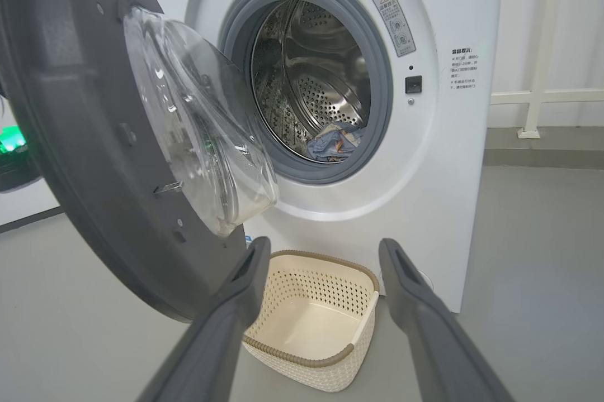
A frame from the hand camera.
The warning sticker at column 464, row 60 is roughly 1.2 inches across.
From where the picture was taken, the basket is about 22.4 inches away.
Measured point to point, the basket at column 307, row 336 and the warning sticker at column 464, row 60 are 21.6 inches apart.
